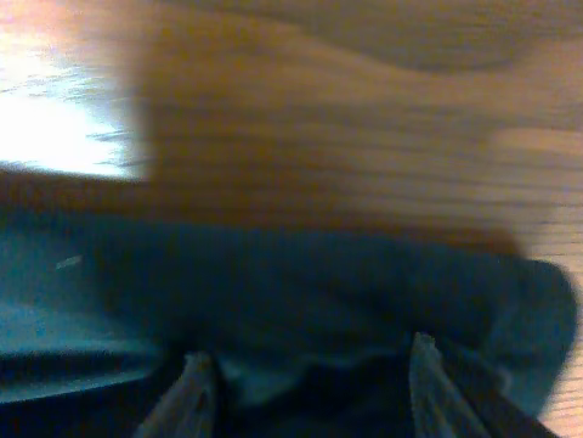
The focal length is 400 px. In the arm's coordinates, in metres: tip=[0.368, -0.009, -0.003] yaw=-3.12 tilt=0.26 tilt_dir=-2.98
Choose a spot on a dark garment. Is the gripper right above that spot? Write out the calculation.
Dark garment: at (92, 290)
Going straight down, the gripper lands at: (308, 348)
Error right in the image ≈ -0.046 m
Error up in the image ≈ 0.024 m
Image right, in the arm's axes = (cos(yaw), sin(yaw)) = (cos(-3.12), sin(-3.12)) = (-1.000, -0.022)
Image up, in the arm's axes = (-sin(yaw), cos(yaw)) = (0.022, -1.000)
Move = error right × image right + error up × image up = -0.046 × (-1.000, -0.022) + 0.024 × (0.022, -1.000) = (0.047, -0.023) m
Target = tip + move = (0.368, -0.009) + (0.047, -0.023) = (0.415, -0.032) m
Distance to move = √(0.047² + (-0.023)²) = 0.052 m
Lined up (within 0.02 m)? 0.052 ≥ 0.02, so no
